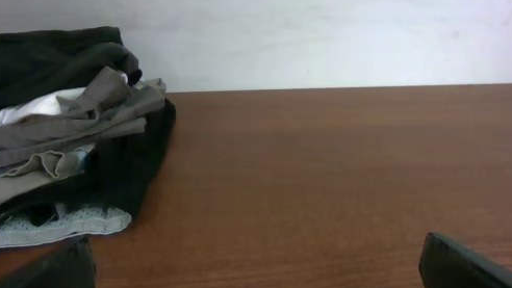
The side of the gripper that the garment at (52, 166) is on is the left.
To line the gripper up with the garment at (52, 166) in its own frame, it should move 19.4 cm left and 9.5 cm down.
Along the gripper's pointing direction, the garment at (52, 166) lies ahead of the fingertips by 19.7 cm.
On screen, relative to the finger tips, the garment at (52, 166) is higher.
